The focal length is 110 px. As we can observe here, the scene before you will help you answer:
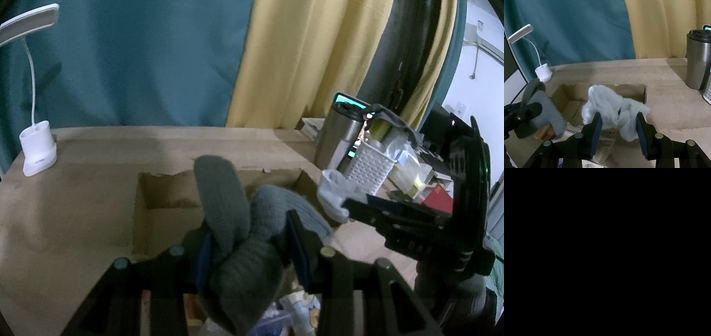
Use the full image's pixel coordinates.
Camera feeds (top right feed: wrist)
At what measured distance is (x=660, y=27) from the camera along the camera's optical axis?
0.345 metres

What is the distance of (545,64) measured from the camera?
1.816ft

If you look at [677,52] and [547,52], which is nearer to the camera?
[677,52]

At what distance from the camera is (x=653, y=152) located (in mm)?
60

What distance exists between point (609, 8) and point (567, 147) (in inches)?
17.88

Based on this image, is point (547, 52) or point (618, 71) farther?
point (547, 52)

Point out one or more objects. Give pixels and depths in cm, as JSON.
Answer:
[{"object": "rectangular cutout", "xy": [574, 97], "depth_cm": 34.0}, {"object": "pale light-blue sock", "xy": [613, 108], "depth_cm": 12.2}]

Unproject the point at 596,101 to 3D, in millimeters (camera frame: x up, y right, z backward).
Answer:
(-20, -12, -125)

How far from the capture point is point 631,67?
443 mm

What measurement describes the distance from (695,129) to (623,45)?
1.399 feet

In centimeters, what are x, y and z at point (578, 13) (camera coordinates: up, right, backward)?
(31.0, -13.4, -39.8)

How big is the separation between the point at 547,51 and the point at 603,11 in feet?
1.428

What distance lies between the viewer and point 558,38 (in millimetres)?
520

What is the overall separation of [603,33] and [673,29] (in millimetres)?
299

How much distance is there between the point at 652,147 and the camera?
0.064 meters

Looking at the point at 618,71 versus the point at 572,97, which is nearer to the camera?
the point at 572,97

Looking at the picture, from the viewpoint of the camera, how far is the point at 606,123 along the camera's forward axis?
4.51 inches

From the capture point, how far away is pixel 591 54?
21.60 inches
